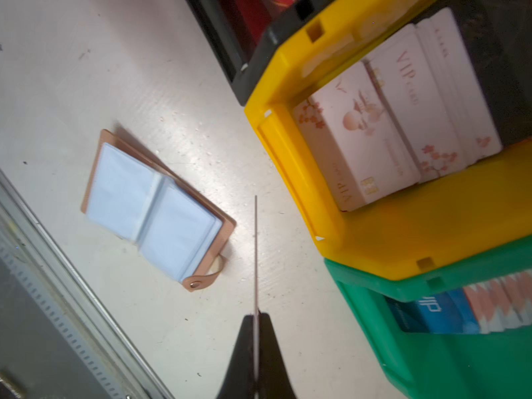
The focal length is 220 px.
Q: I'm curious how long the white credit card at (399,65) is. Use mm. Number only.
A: 90
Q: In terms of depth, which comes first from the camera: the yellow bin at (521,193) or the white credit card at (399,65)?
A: yellow bin
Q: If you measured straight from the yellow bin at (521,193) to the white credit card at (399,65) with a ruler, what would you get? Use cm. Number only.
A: 9.0
